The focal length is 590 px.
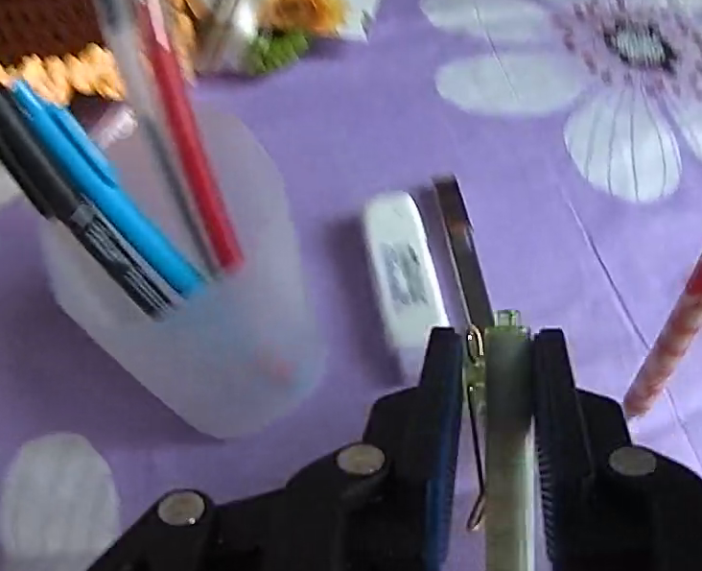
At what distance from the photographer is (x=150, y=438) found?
0.711 ft

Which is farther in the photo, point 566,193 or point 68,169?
point 566,193

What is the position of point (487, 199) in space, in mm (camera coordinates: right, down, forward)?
(62, -39, 259)

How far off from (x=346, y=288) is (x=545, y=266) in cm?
8.4

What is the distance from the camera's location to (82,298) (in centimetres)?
14.7

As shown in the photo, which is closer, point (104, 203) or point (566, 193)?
point (104, 203)

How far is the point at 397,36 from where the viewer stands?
0.324 meters

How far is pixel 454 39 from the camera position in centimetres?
31.9

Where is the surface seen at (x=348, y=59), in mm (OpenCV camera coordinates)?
(-5, -125, 316)

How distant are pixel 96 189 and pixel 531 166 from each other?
0.643 feet

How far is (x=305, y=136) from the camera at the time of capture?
288 mm

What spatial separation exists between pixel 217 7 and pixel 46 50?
10.3 centimetres

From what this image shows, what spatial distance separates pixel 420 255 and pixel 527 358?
11.5 centimetres

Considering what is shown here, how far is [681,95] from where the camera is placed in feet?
0.928

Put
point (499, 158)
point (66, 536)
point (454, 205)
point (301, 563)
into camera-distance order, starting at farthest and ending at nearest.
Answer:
point (499, 158), point (454, 205), point (66, 536), point (301, 563)

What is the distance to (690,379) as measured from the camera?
0.203m

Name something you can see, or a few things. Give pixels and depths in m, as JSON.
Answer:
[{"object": "green pen", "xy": [508, 534], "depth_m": 0.108}, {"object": "desk", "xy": [693, 207], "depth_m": 0.243}]

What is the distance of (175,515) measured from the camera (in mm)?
76
